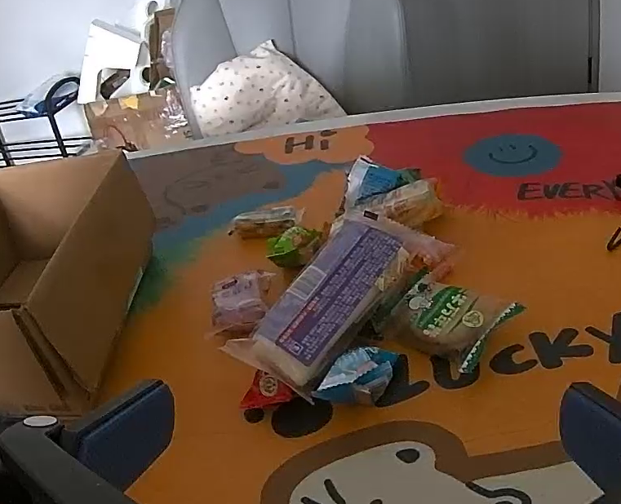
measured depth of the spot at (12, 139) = 243.0 cm
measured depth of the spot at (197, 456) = 34.2 cm
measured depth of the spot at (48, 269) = 35.3 cm
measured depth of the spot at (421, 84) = 211.0 cm
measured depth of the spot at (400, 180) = 49.3 cm
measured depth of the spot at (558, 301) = 38.9 cm
